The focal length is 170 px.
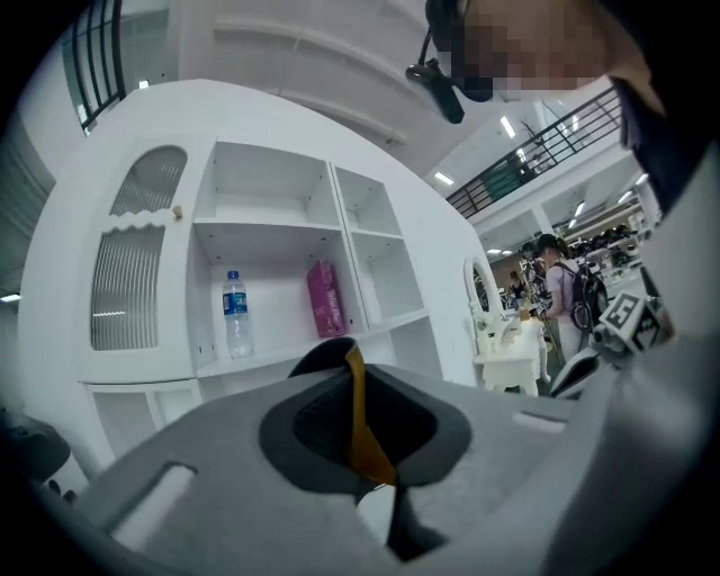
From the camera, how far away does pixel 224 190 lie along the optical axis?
1.664ft

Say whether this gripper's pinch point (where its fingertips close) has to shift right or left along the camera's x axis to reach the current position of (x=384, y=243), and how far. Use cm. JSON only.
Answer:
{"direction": "right", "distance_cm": 9.1}

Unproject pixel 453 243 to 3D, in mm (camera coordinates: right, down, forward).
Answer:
(890, -407, 1457)

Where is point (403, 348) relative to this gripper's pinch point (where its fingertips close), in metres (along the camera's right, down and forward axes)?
(0.192, 0.229, 0.626)

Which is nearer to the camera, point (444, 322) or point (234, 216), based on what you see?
point (234, 216)

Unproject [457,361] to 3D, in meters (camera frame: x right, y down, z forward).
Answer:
(0.662, 0.511, 1.003)

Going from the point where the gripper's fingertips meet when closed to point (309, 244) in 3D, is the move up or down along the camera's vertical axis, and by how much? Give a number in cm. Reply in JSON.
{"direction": "up", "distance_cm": 18.9}

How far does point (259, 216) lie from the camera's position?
1.953 feet

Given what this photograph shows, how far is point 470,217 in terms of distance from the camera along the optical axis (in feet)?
12.434

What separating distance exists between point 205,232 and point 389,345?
82.0 cm

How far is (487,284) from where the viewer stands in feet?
5.242

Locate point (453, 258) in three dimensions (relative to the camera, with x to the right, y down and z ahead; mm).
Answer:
(824, -248, 1362)

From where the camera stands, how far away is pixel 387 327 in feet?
1.610

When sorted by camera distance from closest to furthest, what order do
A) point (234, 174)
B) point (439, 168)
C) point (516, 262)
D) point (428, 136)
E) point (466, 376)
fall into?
1. point (234, 174)
2. point (466, 376)
3. point (428, 136)
4. point (439, 168)
5. point (516, 262)

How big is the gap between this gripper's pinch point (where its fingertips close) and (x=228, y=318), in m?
0.433

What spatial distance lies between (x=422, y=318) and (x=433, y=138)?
16.742 ft

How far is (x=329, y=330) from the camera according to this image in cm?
51.1

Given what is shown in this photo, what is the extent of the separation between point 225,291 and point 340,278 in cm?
32.4

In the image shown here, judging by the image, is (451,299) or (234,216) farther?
(451,299)

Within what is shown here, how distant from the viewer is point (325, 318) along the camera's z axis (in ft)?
1.718

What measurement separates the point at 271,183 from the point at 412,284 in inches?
27.30

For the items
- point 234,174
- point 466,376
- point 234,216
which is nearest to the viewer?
point 234,174

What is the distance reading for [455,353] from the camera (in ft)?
3.303

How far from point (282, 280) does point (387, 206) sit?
21.44 inches

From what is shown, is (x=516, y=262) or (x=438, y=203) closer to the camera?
(x=438, y=203)

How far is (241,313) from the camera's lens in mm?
392

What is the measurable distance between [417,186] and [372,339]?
1.491 m
